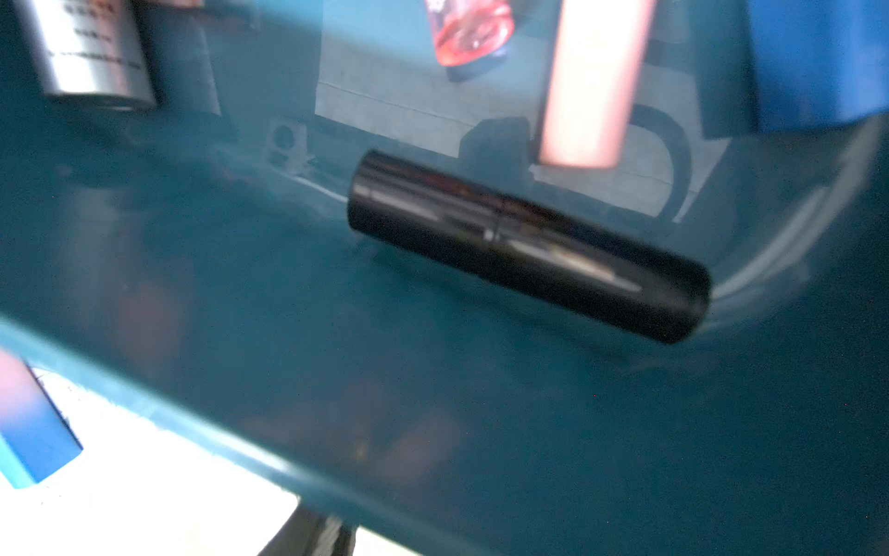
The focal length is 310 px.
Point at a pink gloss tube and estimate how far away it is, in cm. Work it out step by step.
Position in the image: (603, 28)
Edges: (552, 74), (635, 88)
Span in the image = √((635 − 552)² + (88 − 74)²) = 84 px
Real span ≈ 1.5 cm
Depth = focal length × real span / span in the image = 310 × 1.5 / 84 = 5.5 cm
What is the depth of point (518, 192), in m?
0.080
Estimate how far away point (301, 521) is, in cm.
6.3
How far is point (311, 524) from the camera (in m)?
0.062
